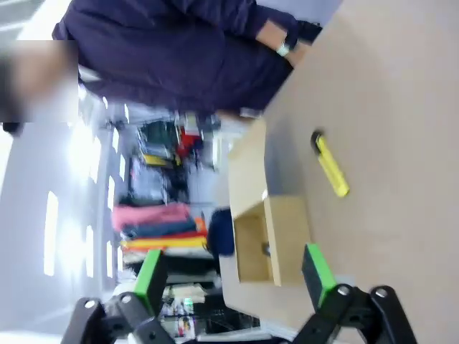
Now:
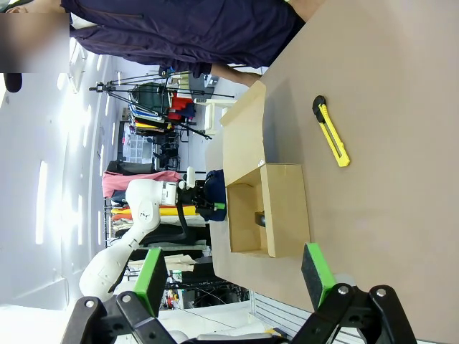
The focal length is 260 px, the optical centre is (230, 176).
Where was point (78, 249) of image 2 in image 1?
[87, 280]
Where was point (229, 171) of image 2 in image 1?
[235, 203]
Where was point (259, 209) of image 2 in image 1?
[265, 240]
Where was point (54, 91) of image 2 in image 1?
[64, 125]
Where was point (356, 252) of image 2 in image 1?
[356, 275]
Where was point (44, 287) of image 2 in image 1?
[53, 318]
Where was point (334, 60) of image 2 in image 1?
[328, 95]
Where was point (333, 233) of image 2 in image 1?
[334, 259]
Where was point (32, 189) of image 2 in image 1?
[43, 221]
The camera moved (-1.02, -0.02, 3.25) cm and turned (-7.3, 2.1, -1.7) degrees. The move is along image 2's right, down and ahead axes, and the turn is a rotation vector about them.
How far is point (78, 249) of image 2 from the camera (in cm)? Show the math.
Same point in image 1: (87, 280)
Lens distortion: too large to triangulate
Depth ≈ 440.1 cm
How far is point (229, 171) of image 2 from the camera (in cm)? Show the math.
Same point in image 1: (235, 203)
Lens distortion: small
Without the rotation = (235, 203) rotated by (7.3, -2.1, 1.7) degrees = (225, 170)
Parallax in x = 225 - 229 = -4 px, too small to triangulate
Depth ≈ 68.2 cm
